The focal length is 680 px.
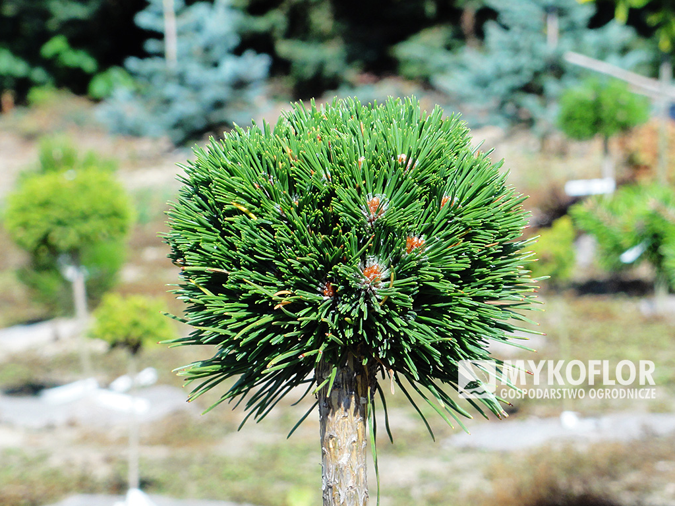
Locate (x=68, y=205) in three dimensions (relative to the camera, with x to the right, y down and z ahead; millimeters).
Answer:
(-2882, -505, 7264)

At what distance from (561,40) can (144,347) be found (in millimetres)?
12707

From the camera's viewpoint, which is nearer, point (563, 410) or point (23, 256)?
point (563, 410)

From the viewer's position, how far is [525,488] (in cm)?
496

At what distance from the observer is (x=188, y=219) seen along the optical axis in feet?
5.47

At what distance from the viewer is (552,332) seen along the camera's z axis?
8.82 meters

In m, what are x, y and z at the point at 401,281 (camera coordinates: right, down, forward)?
(0.15, 0.07, 1.55)

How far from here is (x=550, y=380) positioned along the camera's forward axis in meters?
7.34

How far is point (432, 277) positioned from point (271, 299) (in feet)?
1.28

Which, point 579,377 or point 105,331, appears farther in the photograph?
point 579,377

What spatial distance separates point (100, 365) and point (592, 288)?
7.21 meters

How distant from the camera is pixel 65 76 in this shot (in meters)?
21.1

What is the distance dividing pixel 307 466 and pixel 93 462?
195 cm

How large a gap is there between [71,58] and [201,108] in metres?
6.25

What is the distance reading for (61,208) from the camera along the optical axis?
726 centimetres

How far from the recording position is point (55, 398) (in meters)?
7.49

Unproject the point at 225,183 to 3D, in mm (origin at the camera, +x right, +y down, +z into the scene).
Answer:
(-264, -164, 1601)

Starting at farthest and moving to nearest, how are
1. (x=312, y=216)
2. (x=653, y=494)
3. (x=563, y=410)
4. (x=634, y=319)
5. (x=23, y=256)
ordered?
(x=23, y=256), (x=634, y=319), (x=563, y=410), (x=653, y=494), (x=312, y=216)

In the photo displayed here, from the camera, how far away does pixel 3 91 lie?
2054 cm

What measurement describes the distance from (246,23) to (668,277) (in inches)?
642

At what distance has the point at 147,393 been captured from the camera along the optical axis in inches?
301

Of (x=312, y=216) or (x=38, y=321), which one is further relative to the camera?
(x=38, y=321)

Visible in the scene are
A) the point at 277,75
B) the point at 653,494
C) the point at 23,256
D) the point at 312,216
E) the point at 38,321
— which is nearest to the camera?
the point at 312,216
